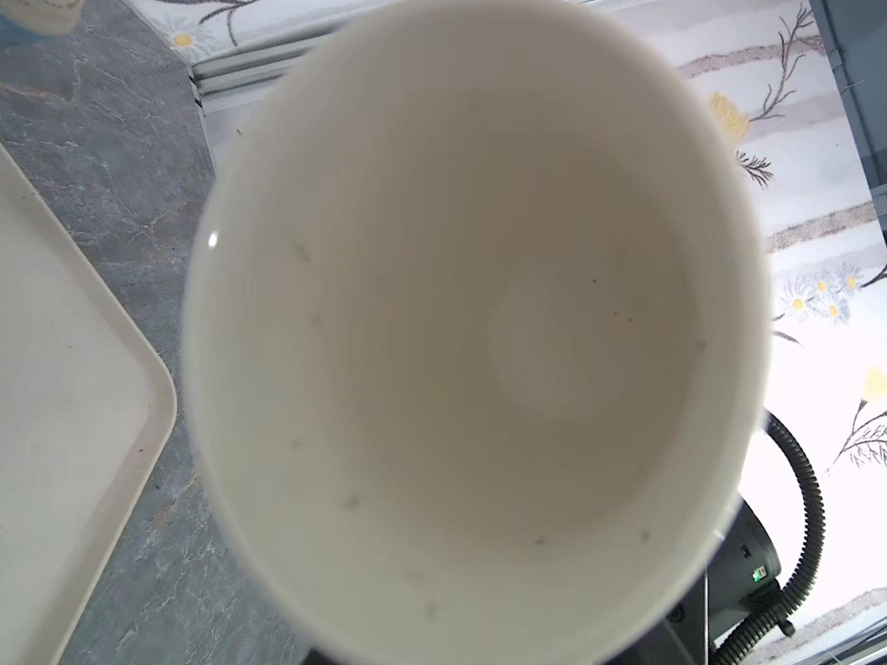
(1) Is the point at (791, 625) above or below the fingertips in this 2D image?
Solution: below
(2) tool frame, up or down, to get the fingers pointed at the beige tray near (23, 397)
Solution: down
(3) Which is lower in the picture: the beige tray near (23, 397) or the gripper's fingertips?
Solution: the gripper's fingertips
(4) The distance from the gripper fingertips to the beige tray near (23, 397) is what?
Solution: 274 mm
